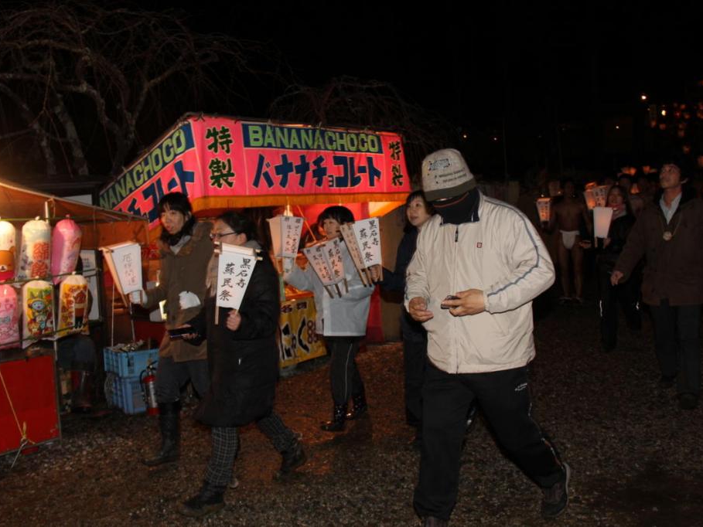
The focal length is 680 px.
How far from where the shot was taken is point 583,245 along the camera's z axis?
968 cm

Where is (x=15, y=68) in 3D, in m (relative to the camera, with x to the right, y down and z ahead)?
(-4.70, -2.73, 9.54)

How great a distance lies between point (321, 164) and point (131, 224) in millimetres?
2618

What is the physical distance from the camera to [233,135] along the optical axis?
735 cm

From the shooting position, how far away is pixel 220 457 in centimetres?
450

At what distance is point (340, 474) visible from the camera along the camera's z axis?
17.1ft

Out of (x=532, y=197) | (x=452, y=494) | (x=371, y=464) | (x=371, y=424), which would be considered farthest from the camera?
(x=532, y=197)

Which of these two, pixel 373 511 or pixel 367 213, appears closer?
pixel 373 511

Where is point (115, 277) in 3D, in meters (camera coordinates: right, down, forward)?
(-1.92, 0.12, 5.55)

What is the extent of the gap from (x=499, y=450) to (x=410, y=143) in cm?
672

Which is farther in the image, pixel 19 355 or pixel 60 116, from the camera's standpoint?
pixel 60 116

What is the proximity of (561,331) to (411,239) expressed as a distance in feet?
17.7

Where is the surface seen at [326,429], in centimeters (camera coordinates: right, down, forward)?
(-22, 151, 621)

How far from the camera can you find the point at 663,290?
624 centimetres

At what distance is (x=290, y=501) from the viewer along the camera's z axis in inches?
188

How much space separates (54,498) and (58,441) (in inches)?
50.7

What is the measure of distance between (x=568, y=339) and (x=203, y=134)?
5.73 metres

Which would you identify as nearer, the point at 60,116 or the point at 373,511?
the point at 373,511

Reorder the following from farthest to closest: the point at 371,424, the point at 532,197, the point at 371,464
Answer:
the point at 532,197 → the point at 371,424 → the point at 371,464

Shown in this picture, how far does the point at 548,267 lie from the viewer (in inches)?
141

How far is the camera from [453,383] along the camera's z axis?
3.77 metres

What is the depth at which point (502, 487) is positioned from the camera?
482 centimetres

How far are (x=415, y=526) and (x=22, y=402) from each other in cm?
367
